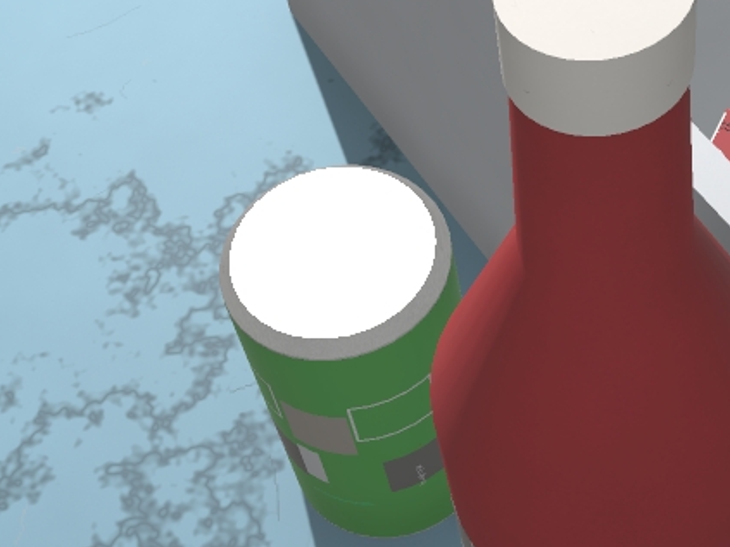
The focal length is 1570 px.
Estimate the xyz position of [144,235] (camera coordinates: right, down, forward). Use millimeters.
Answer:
(-85, -15, 606)

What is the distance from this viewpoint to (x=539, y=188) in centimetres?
25.6

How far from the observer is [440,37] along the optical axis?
1.607 ft

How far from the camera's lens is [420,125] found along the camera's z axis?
565 mm

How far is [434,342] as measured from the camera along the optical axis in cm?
43.7

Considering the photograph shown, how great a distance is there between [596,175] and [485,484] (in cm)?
8.8

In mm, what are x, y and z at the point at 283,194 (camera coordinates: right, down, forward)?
(-23, -23, 449)

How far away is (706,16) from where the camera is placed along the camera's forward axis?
62.1 centimetres

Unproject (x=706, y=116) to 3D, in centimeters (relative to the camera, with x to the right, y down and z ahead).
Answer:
(12.9, -5.9, 59.3)

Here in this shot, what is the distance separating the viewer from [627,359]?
28.1 centimetres

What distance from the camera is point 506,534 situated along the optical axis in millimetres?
319

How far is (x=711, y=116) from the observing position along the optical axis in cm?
59.2

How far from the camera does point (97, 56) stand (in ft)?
2.178
